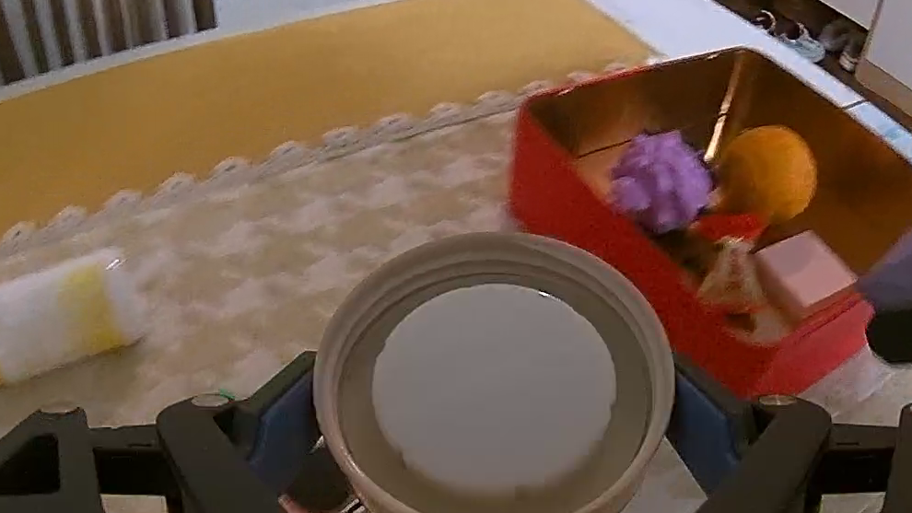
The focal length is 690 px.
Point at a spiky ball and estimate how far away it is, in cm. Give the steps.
Position in the image: (661, 179)
Endpoints: (623, 150), (699, 215)
Size in the image = √((699 - 623)² + (215 - 150)²) = 100 px
True size ≈ 5.1 cm
Depth = focal length · true size / size in the image = 690 · 5.1 / 100 = 35.2 cm
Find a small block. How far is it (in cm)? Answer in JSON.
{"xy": [809, 276], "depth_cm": 32.2}
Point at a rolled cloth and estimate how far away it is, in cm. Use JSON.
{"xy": [36, 322], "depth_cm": 25.1}
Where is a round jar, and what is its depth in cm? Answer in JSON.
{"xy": [495, 396], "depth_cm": 12.7}
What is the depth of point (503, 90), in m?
0.465
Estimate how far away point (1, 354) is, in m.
0.243
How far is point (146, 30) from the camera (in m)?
1.007
